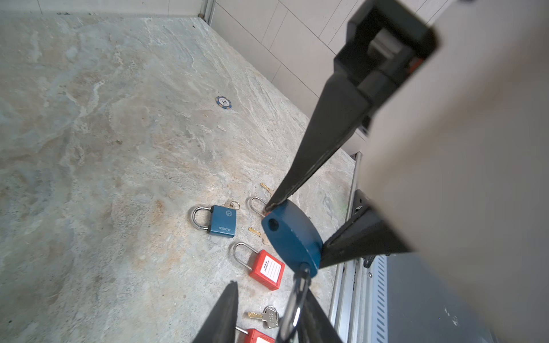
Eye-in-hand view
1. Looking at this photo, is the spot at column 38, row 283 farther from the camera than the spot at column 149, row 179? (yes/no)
no
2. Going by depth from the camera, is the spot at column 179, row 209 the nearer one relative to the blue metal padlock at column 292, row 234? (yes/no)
no
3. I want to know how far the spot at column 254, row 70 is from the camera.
About 64.7 cm.
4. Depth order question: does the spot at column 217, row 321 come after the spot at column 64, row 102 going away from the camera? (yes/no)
no
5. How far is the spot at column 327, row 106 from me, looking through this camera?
Approximately 8.4 cm.
